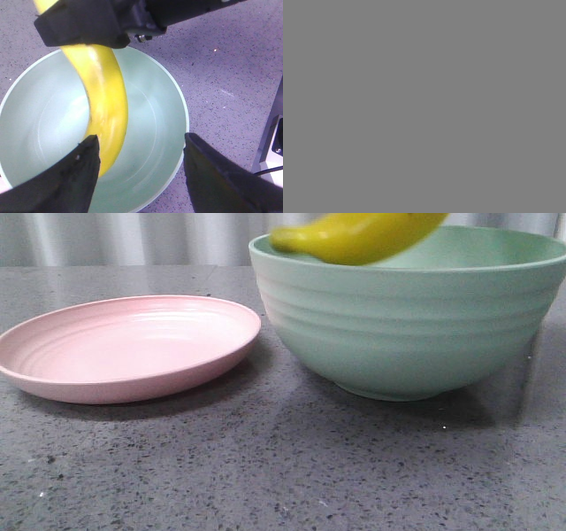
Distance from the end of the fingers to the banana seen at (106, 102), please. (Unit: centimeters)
7.4 centimeters
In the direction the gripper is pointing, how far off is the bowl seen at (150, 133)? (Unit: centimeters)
15.9 centimeters
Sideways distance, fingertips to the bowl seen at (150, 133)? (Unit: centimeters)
Right: 1.4 centimeters
